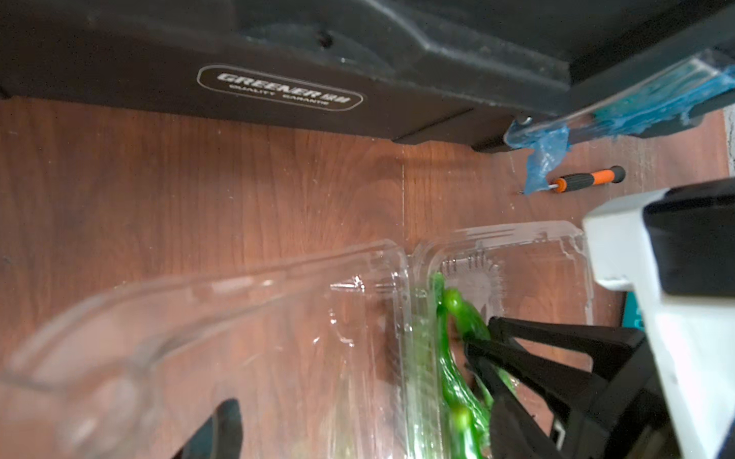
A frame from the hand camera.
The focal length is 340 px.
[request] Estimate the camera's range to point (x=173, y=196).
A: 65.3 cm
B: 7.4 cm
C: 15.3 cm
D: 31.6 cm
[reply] C
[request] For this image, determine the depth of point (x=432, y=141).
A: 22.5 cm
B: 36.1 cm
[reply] A
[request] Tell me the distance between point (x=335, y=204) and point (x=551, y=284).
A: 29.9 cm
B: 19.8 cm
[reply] B
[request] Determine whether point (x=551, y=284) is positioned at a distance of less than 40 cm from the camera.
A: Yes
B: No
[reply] A
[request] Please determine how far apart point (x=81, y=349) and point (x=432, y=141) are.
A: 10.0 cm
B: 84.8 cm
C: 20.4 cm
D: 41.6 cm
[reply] C
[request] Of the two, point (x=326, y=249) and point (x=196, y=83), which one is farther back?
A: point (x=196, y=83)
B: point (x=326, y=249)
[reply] B
